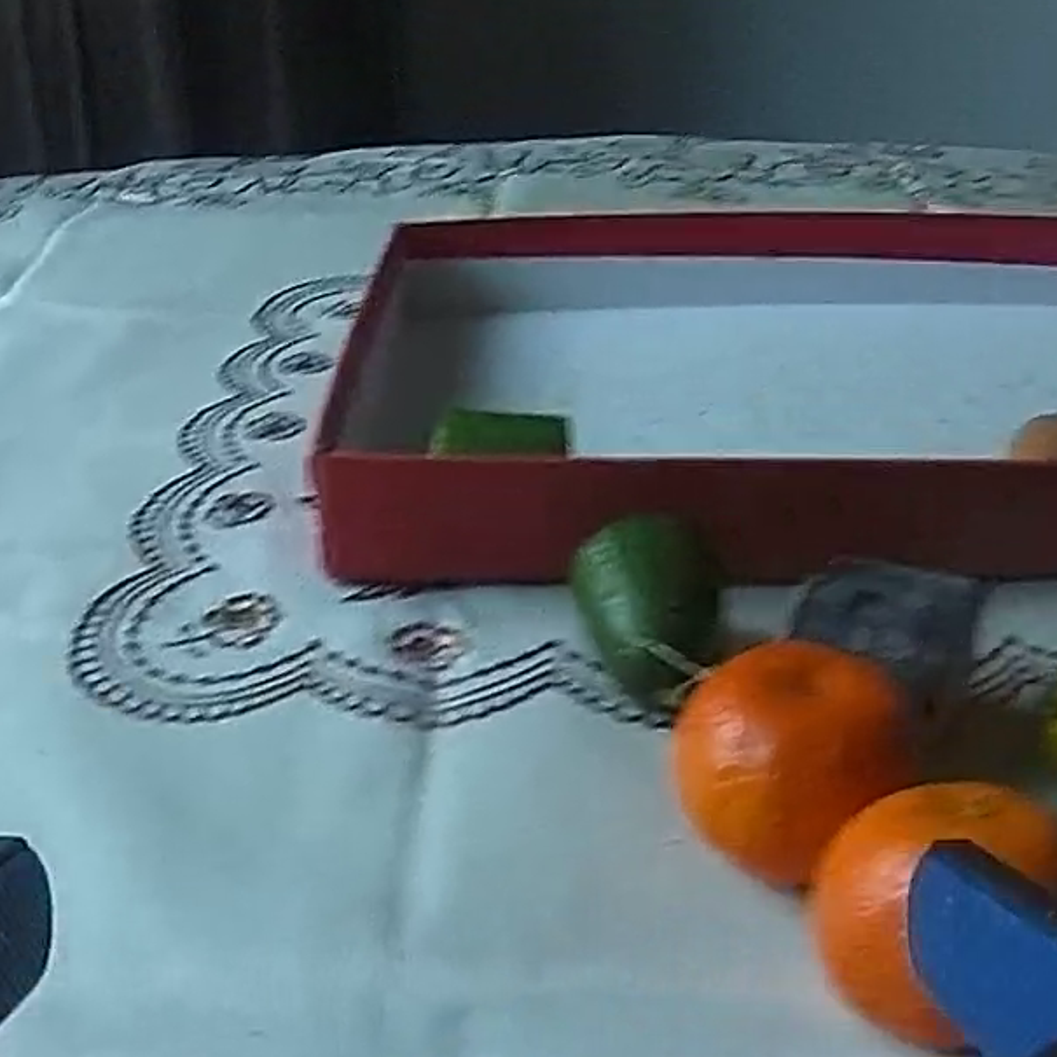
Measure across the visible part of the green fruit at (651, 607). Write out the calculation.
Physical span ≈ 3.0 cm
Edges: (589, 643), (718, 569)
Apparent span = √((718 − 589)² + (643 − 569)²) = 149 px
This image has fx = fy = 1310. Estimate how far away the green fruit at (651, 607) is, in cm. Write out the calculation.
Distance from the camera = focal length × physical span / apparent span = 1310 × 3.0 / 149 = 26.4 cm
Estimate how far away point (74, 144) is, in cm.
98.2
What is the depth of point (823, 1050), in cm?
18.4
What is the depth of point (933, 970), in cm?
12.9
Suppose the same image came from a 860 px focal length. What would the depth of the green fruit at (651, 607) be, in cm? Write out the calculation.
Distance from the camera = focal length × physical span / apparent span = 860 × 3.0 / 149 = 17.3 cm
